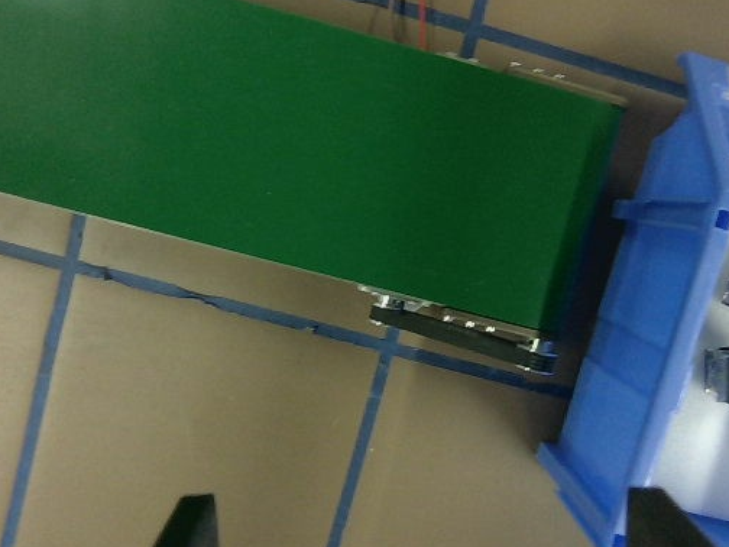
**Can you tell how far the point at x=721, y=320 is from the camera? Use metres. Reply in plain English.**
Approximately 0.474 m.

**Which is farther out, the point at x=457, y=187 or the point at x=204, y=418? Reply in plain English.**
It would be the point at x=204, y=418.

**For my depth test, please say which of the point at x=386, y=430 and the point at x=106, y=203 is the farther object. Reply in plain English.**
The point at x=386, y=430, I'd say.

